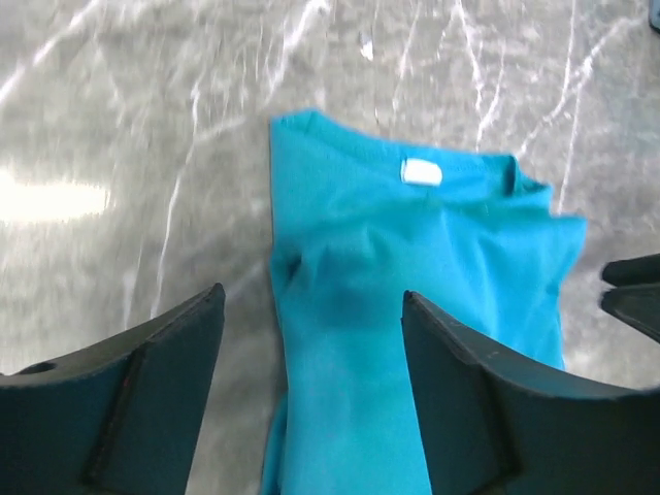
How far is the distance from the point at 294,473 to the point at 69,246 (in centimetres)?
14.9

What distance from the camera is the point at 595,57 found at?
1.174ft

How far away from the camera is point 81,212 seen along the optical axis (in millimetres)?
180

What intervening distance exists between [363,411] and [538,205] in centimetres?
19.0

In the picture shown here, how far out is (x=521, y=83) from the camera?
1.027 feet

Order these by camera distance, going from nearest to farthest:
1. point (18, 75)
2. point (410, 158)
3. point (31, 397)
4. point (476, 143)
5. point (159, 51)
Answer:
point (31, 397)
point (18, 75)
point (159, 51)
point (410, 158)
point (476, 143)

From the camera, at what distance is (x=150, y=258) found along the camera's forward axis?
0.637ft

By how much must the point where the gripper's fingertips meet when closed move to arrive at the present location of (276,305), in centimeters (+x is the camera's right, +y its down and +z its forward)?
(-2.0, 1.1, 5.8)

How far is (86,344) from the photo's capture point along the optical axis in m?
0.182

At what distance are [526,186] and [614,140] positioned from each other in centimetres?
15.6

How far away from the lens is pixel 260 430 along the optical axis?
0.728 feet

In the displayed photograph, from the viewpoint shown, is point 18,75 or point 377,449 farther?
point 377,449

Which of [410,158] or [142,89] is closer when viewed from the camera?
[142,89]

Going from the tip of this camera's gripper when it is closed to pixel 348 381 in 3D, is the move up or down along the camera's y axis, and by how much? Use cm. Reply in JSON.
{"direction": "down", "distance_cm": 4.9}

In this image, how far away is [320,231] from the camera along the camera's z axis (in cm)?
21.3

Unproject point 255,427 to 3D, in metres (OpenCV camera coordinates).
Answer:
(-0.040, 0.097, 0.220)

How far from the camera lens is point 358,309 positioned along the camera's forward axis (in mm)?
207

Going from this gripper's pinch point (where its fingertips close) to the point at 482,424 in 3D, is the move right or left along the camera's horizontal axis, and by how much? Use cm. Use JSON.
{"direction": "right", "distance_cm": 3.3}

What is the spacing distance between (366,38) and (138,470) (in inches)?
9.79

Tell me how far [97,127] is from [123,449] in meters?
0.156

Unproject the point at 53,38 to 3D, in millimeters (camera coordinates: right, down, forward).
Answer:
(-120, -92, 174)

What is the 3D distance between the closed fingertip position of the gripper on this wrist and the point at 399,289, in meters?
0.074

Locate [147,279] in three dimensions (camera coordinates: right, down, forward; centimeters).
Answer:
(-8.7, 1.4, 19.4)

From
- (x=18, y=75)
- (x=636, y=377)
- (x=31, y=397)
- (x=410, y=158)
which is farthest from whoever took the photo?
(x=636, y=377)

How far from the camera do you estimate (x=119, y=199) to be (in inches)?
7.36
